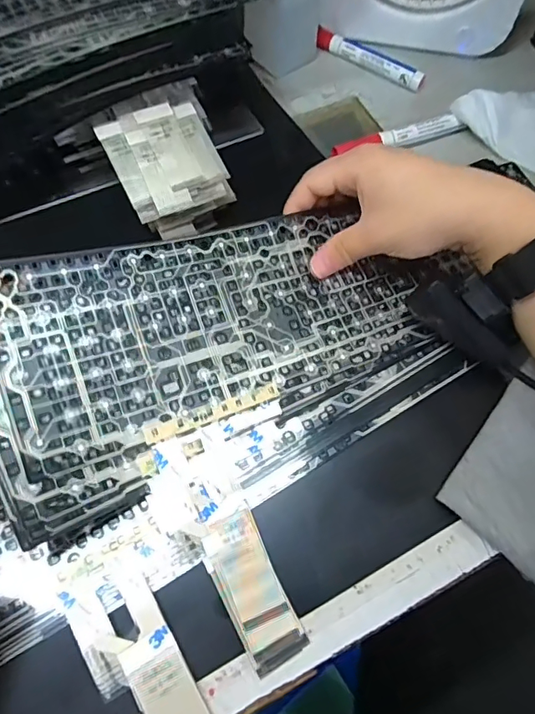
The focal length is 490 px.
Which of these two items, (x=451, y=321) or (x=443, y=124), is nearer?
(x=451, y=321)

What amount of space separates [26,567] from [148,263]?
18.8 cm

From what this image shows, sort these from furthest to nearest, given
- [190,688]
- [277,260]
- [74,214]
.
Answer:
[74,214] > [277,260] > [190,688]

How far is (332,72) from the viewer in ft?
1.56

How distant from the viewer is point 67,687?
0.25m

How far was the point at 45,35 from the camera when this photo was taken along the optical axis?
319 mm

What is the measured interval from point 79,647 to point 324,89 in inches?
19.07

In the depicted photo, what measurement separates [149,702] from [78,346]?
0.617ft

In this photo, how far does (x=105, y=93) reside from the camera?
344 mm

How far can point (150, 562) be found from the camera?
26.9 centimetres

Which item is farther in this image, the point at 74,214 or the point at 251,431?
the point at 74,214

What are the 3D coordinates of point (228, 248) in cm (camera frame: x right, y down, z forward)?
(-2.7, -7.4, 33.5)

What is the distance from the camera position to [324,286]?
0.35m

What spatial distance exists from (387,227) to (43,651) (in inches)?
12.26

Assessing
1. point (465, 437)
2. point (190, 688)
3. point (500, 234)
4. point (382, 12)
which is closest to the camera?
point (190, 688)

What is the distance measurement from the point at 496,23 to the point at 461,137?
128 millimetres

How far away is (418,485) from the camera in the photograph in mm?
302

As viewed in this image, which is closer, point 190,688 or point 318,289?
point 190,688

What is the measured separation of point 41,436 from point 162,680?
5.49 inches

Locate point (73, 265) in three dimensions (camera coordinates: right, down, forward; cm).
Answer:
(-11.6, -5.4, 29.1)

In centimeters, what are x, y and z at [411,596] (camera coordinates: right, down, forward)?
(8.1, 13.4, 27.4)

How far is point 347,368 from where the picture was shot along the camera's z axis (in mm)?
326

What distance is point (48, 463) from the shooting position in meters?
0.26
